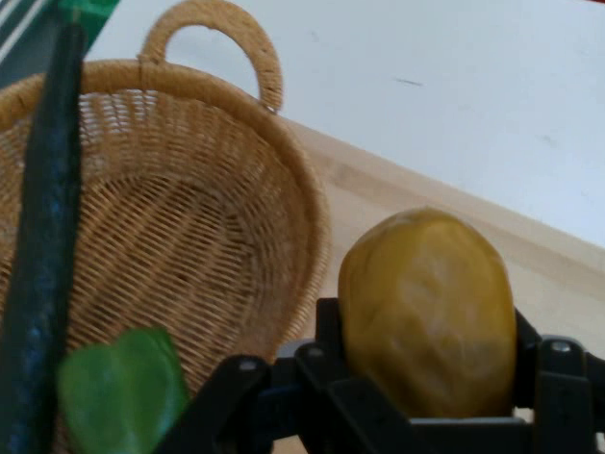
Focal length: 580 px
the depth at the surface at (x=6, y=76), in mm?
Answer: 569
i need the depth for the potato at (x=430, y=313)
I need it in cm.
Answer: 14.4
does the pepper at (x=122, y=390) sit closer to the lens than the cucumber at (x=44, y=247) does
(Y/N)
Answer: Y
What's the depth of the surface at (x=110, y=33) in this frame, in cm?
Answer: 54.2
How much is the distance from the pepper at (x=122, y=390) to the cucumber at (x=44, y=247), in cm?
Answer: 10.9
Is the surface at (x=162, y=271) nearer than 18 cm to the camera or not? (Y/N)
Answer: N
